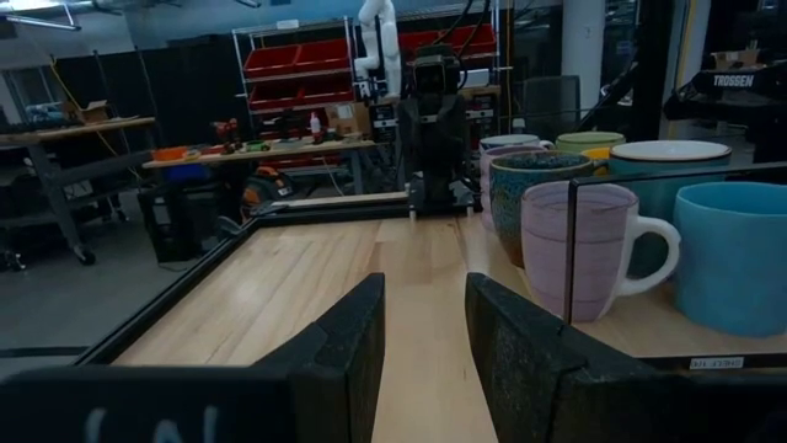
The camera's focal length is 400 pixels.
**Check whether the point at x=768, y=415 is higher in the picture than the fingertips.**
no

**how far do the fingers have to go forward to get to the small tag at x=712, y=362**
~13.9 centimetres

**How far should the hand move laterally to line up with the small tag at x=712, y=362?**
21.9 centimetres right

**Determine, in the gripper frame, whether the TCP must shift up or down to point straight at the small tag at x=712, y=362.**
down

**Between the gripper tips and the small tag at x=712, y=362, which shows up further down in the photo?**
the small tag at x=712, y=362

